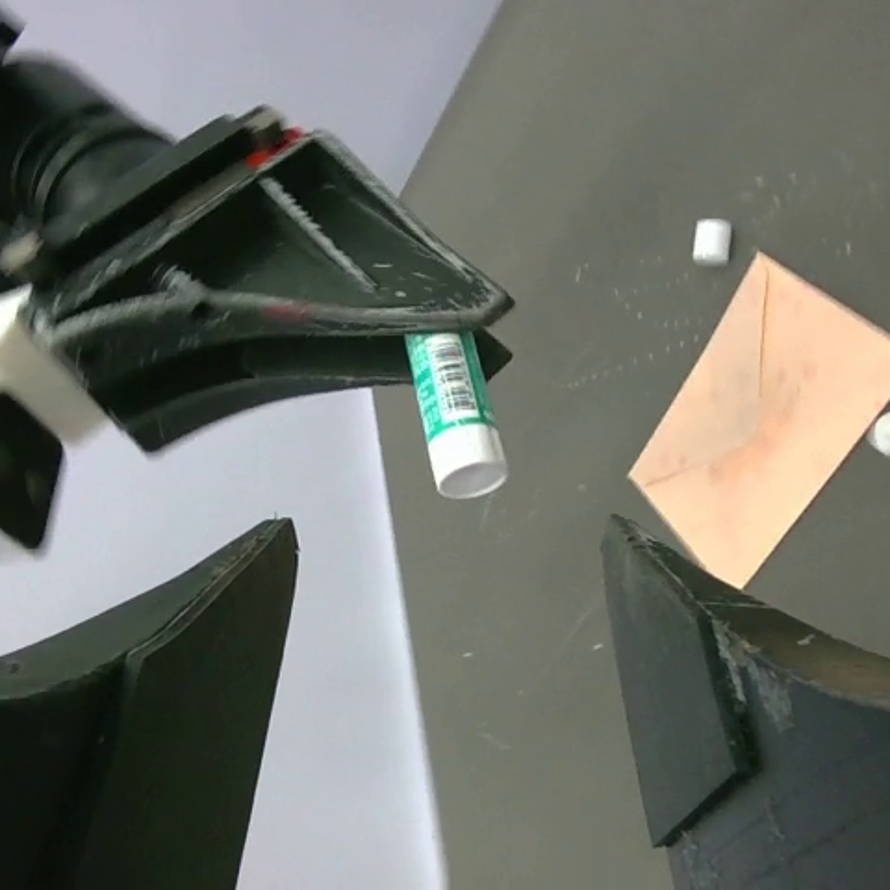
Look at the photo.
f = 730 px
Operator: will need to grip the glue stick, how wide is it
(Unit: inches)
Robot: 0.7 inches
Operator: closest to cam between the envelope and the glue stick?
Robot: the glue stick
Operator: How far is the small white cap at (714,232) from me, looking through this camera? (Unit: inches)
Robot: 16.5 inches
